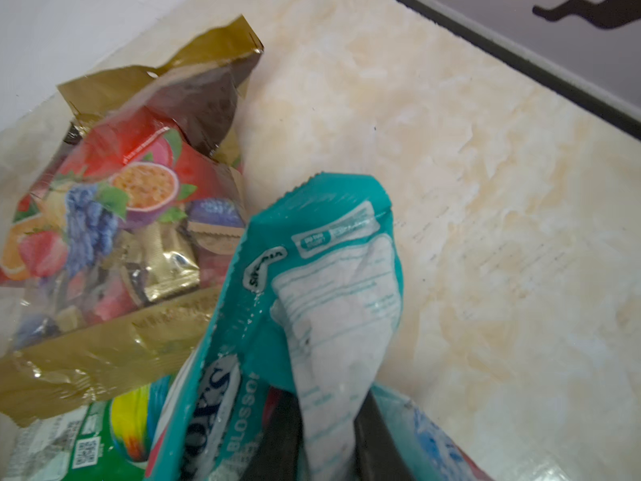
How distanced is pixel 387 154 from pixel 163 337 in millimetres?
193

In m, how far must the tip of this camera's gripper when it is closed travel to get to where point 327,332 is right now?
0.034

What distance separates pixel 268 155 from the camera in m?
0.245

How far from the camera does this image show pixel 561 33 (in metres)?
0.234

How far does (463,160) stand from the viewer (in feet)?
0.655

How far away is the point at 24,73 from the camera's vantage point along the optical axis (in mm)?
377

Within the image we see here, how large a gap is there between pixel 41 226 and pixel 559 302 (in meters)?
0.339

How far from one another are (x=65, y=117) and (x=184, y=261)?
36.6 centimetres

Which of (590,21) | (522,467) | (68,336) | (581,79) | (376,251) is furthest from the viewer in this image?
(581,79)

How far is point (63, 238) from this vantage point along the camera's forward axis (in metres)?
0.178

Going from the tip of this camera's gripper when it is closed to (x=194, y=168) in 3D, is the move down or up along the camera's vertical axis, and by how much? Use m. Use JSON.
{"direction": "up", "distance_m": 0.088}

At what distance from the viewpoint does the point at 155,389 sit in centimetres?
16.6

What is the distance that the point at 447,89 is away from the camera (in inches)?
8.87

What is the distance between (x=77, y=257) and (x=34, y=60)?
1.317ft

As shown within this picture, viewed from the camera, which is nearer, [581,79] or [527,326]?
[527,326]

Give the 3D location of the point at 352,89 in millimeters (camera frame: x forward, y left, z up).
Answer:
(250, -31, 133)

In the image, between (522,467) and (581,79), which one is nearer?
(522,467)

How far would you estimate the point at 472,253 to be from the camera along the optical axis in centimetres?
17.6

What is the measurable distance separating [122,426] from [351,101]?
0.275 meters

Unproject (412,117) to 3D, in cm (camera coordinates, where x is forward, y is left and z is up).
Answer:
(22.4, -7.8, 9.8)

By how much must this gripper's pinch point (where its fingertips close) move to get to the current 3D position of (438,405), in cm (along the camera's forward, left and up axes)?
(5.7, -6.4, -3.9)

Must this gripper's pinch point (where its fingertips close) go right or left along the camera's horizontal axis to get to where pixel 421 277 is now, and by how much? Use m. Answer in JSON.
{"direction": "right", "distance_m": 0.065}

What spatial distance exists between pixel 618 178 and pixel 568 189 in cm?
3.0

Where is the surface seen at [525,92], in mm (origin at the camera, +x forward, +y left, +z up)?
(206, -163, 110)

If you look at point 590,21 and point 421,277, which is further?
point 590,21

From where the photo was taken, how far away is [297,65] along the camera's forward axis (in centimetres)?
27.9

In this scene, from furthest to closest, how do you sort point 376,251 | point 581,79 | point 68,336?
point 581,79, point 68,336, point 376,251
